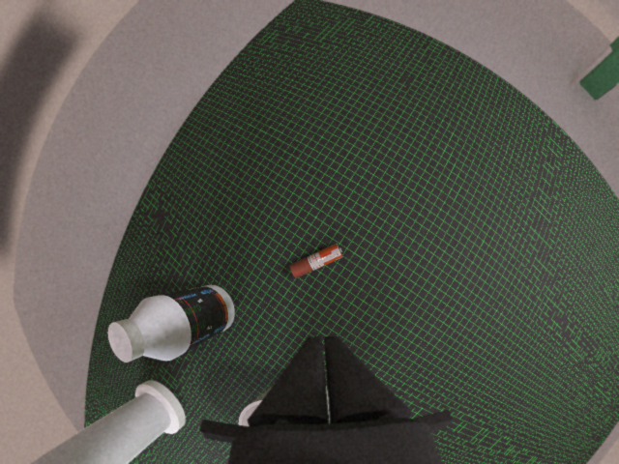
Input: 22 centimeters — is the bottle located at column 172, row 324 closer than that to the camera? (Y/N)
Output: Y
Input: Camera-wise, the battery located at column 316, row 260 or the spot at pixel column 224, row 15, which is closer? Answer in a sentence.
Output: I'd say the battery located at column 316, row 260.
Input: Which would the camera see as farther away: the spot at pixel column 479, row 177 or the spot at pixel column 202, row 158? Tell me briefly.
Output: Looks like the spot at pixel column 202, row 158.
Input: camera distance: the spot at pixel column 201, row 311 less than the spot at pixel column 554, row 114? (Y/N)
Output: Y
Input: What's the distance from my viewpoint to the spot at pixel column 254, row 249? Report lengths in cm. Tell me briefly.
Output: Depth: 25.4 centimeters.
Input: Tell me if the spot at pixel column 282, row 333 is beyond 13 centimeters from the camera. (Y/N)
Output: Y
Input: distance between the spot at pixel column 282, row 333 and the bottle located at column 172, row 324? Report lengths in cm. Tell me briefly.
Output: Close to 11.9 centimeters.
